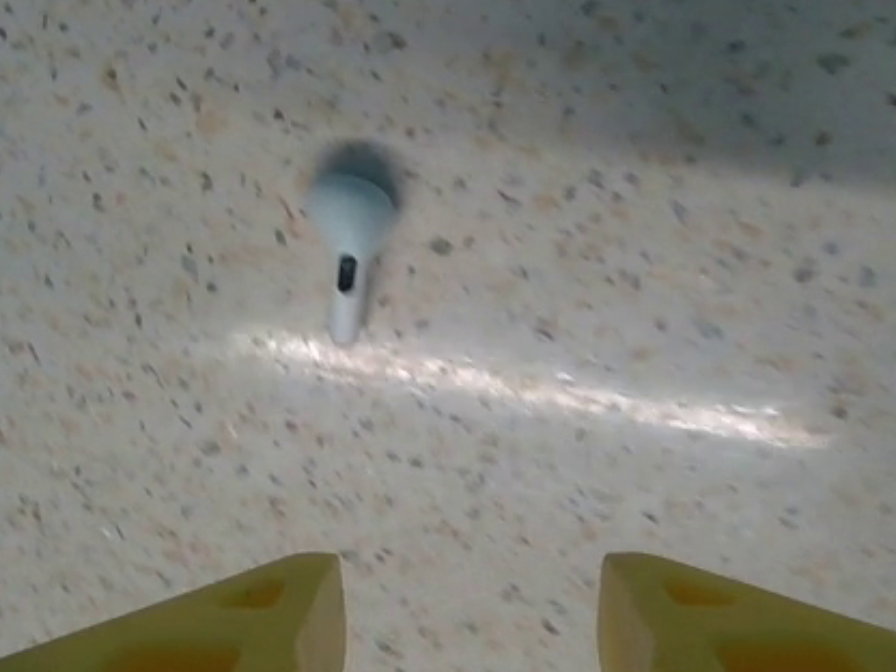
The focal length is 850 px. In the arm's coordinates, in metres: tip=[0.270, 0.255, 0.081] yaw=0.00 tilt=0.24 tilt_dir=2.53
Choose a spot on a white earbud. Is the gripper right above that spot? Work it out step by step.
White earbud: at (352, 210)
Going straight down, the gripper lands at: (541, 354)
Offset right in the image: about -0.033 m
Offset up in the image: about 0.028 m
Image right, in the arm's axes = (cos(yaw), sin(yaw)) = (cos(0.00), sin(0.00)) = (1.000, 0.000)
Image up, in the arm's axes = (-sin(yaw), cos(yaw)) = (0.000, 1.000)
Move = offset right * image right + offset up * image up = -0.033 * (1.000, 0.000) + 0.028 * (0.000, 1.000) = (-0.033, 0.028) m
Target = tip + move = (0.270, 0.255) + (-0.033, 0.028) = (0.237, 0.283) m
Length of the move = sqrt((-0.033)^2 + 0.028^2) = 0.043 m
Lined up (within 0.02 m)? 0.043 >= 0.02, so no
